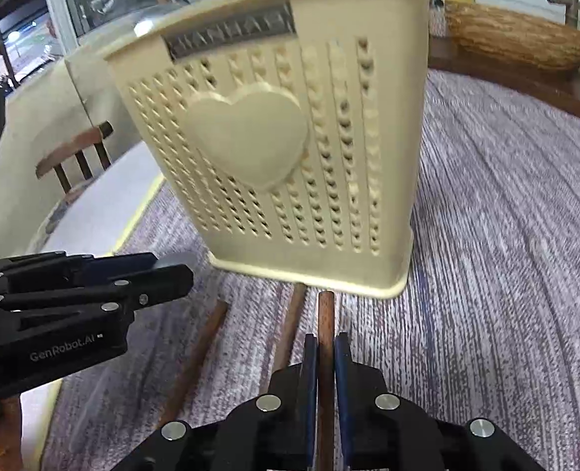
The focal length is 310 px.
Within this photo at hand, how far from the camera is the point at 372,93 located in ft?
0.282

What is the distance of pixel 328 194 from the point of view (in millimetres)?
127

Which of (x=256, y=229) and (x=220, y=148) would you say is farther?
(x=256, y=229)

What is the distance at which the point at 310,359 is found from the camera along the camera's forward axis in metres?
0.101

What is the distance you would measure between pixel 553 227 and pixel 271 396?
22.7 centimetres

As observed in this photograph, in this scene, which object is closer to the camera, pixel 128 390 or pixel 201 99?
pixel 201 99

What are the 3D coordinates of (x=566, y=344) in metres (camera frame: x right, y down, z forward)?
(0.152, 0.057, 0.111)

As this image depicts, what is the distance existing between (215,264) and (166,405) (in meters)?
0.098

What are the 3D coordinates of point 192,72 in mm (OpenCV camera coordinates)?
(-38, -62, 102)

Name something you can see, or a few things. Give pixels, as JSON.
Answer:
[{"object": "wooden stick", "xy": [324, 311]}]

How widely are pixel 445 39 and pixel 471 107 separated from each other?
59.1 centimetres

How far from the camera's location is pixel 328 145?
10.8 cm

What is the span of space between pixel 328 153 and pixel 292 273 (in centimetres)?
9.0

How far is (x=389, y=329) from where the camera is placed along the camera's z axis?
149 millimetres

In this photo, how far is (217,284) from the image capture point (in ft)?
0.641

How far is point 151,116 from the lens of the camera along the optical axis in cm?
12.6

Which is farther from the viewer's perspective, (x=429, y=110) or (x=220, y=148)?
(x=429, y=110)

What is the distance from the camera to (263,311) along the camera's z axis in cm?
17.4
